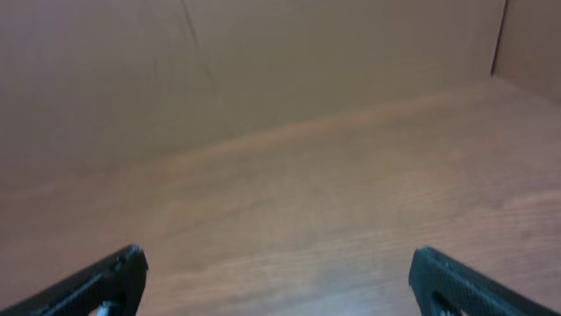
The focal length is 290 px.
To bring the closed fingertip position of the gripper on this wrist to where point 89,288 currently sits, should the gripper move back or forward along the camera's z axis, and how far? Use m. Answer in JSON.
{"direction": "back", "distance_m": 0.027}

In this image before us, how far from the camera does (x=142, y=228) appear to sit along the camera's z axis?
54.8 cm

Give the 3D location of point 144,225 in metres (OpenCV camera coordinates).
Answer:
(-0.262, 0.133, 0.554)

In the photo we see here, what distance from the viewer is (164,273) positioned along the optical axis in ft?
1.484

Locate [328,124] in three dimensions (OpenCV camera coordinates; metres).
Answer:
(0.122, -0.079, 0.692)

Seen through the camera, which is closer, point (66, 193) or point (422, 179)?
point (422, 179)

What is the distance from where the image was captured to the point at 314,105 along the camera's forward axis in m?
0.719

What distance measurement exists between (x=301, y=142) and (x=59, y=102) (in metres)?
0.566

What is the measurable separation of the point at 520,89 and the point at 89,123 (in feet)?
3.280

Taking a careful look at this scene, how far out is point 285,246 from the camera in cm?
44.3

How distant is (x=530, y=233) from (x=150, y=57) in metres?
0.730

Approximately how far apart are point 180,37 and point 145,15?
7.4cm

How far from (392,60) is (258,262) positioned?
1.793 feet

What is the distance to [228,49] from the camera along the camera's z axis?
2.045 ft

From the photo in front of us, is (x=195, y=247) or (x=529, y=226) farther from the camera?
(x=195, y=247)

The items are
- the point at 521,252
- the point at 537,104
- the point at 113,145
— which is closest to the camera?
the point at 521,252

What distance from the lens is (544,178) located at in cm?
43.1

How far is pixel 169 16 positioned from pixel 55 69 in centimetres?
28.1

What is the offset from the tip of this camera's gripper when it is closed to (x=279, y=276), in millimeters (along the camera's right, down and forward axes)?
(2, 135, 308)

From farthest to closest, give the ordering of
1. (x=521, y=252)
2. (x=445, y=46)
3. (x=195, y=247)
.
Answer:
(x=445, y=46), (x=195, y=247), (x=521, y=252)

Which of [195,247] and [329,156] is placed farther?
[329,156]

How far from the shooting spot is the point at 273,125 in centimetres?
74.2

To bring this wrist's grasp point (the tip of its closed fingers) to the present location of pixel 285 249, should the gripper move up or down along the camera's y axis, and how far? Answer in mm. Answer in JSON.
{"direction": "down", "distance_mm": 108}

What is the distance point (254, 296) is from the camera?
0.389 m

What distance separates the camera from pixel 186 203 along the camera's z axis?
57.8cm

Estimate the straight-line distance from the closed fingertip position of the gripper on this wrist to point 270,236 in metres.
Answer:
0.381

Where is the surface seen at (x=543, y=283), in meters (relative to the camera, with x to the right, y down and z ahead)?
(0.303, 0.144, 0.323)
